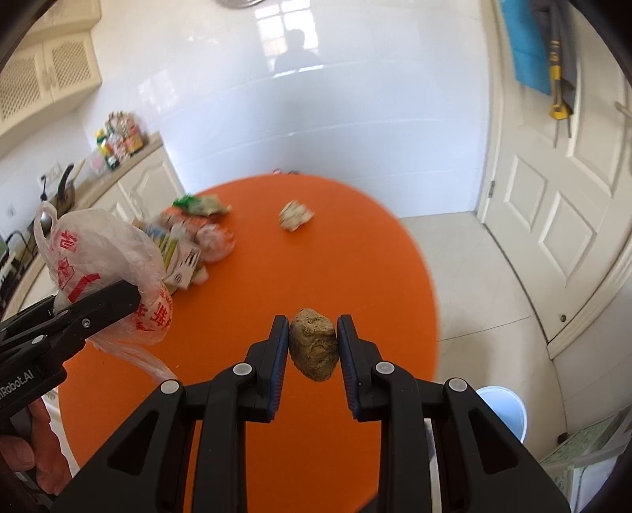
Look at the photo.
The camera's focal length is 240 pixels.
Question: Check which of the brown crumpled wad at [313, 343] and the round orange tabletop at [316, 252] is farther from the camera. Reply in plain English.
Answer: It would be the round orange tabletop.

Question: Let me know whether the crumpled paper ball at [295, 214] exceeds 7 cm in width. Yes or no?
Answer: No

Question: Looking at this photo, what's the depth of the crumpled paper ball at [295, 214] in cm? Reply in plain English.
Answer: Somewhere near 28.0 cm.

